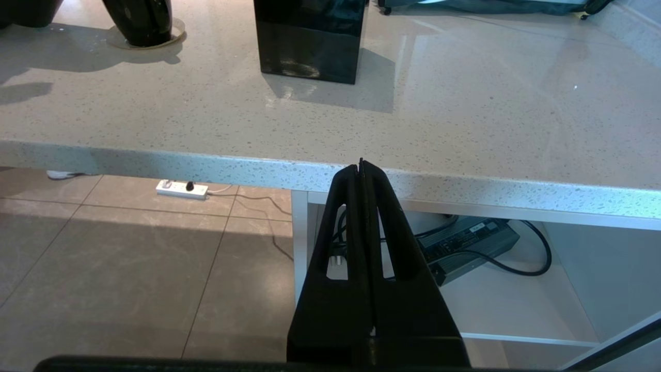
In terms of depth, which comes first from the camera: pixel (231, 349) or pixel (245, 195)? Pixel (231, 349).
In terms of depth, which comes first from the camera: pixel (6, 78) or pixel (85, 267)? Pixel (6, 78).
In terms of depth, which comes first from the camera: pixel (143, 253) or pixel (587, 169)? Pixel (587, 169).
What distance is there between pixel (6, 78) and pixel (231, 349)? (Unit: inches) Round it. 36 in.
